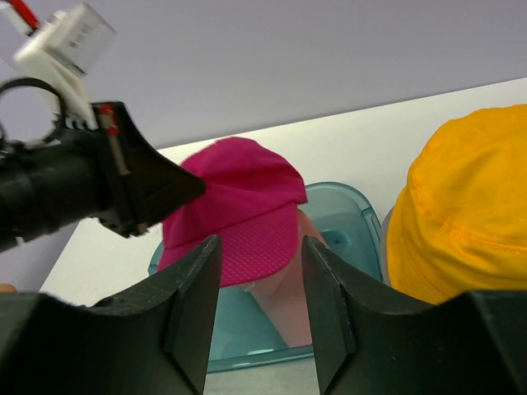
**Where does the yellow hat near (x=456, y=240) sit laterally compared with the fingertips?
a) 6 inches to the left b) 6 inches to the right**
b

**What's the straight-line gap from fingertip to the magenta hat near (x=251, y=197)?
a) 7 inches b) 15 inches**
a

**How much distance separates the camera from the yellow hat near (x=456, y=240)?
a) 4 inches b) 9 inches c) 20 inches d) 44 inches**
b

